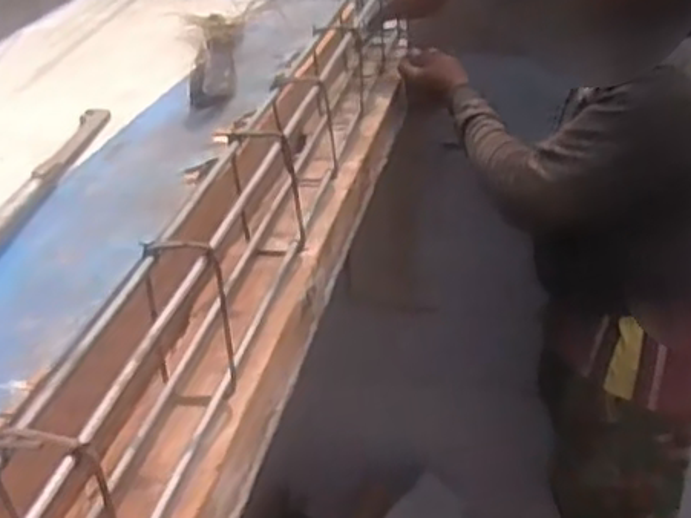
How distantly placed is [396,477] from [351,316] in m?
0.37

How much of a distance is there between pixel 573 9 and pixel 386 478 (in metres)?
1.11

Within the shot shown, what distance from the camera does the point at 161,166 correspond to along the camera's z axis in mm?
1059

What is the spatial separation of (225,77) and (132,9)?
0.41 meters

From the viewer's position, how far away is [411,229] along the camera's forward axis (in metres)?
1.86

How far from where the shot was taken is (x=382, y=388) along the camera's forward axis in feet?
6.50

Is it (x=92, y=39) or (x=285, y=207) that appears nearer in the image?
(x=285, y=207)

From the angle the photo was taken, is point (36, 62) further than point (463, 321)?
No

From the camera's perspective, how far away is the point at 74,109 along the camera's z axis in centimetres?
119.5

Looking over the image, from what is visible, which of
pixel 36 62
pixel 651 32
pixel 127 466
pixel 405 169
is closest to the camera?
pixel 127 466

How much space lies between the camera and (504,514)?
1972 millimetres

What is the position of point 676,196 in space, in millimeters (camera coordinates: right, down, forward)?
(443, -83, 1244)

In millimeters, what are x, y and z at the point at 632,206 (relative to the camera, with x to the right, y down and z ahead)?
(387, -71, 1253)

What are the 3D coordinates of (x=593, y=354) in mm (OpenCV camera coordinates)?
(385, 149, 1441)

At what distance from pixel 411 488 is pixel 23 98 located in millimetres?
1190

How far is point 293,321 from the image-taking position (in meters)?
0.96

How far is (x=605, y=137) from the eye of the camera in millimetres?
1154

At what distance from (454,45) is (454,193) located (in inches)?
15.85

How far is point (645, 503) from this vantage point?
1568 mm

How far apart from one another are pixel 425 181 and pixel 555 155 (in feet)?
2.01

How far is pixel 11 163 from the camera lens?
1056 mm

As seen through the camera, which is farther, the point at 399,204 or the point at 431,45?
the point at 399,204

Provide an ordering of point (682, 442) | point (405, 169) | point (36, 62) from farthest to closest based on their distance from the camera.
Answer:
point (405, 169) > point (682, 442) > point (36, 62)
